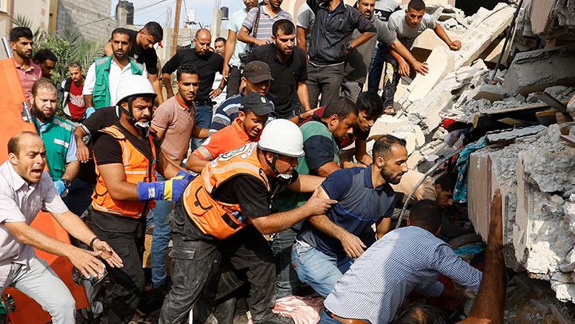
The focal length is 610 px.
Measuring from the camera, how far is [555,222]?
2.36 meters

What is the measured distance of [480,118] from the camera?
4.54 metres

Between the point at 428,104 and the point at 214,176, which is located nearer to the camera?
the point at 214,176

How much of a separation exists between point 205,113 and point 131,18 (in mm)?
25357

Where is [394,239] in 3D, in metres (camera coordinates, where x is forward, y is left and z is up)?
(3.81, -0.66, -0.48)

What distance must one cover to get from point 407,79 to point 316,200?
4.87 meters

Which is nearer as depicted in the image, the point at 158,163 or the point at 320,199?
the point at 320,199

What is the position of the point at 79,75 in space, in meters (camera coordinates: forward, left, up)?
(7.58, 2.62, 1.09)

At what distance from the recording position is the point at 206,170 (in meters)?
4.35

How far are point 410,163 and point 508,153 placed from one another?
3.81m

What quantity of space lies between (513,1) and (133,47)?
5.94 meters

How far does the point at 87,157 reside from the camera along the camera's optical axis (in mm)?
5147

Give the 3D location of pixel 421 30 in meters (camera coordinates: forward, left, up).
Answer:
(9.07, -1.97, 1.93)

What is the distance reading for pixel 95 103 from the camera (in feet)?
21.4

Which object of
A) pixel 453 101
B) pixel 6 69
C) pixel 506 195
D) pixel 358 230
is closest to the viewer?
pixel 506 195

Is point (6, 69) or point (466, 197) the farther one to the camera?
point (6, 69)

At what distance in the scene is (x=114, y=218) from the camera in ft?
15.4

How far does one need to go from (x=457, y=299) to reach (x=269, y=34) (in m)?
4.26

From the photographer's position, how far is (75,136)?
16.9 feet

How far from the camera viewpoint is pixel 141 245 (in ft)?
16.5

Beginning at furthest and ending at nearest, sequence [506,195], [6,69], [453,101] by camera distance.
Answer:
[453,101] > [6,69] > [506,195]

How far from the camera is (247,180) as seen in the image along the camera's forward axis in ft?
13.5

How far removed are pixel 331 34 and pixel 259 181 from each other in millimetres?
3482
